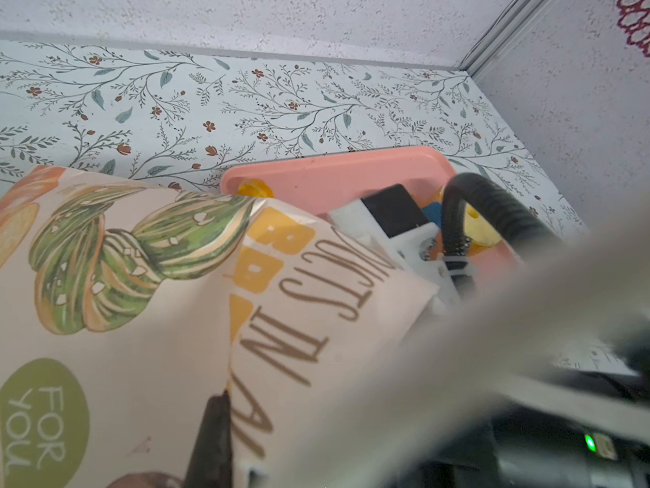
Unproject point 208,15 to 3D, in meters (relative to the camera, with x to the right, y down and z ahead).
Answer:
(-0.176, -0.328, 0.482)

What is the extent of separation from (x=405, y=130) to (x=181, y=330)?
0.574 metres

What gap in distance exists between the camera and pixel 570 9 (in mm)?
732

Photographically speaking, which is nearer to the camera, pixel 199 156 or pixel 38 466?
pixel 38 466

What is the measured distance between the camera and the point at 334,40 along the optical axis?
0.638m

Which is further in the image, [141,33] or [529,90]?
[529,90]

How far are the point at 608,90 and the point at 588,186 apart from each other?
0.498ft

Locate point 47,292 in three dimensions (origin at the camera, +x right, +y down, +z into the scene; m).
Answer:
(-0.106, 0.018, 0.113)

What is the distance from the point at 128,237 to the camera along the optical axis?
0.126 metres

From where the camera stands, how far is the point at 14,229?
0.130 meters

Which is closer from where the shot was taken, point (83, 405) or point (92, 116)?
point (83, 405)

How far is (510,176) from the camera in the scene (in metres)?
0.684

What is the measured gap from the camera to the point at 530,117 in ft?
2.653

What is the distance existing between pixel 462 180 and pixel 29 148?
0.398 metres

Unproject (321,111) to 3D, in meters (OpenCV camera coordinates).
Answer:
(-0.010, -0.193, 0.544)

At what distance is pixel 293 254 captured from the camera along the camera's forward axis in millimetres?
117

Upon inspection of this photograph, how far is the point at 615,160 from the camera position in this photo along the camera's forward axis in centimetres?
73.0

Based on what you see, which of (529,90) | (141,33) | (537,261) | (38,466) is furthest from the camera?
(529,90)

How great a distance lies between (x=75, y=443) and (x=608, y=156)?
0.859m

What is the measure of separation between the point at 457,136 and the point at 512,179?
109 millimetres

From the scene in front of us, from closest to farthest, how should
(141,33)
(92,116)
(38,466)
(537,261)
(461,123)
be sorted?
(38,466)
(537,261)
(92,116)
(141,33)
(461,123)

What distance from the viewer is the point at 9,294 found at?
0.372ft

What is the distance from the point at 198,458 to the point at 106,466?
0.051 metres
